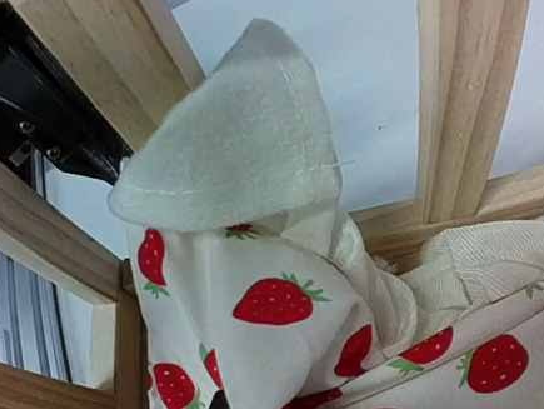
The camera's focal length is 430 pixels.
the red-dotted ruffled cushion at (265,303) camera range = 4.2 in
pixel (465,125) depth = 5.1 in
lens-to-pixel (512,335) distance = 6.0 in
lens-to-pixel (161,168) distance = 4.6 in
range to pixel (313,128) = 4.8 in
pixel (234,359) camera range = 3.6 in
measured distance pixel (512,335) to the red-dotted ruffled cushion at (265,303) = 4.5 in
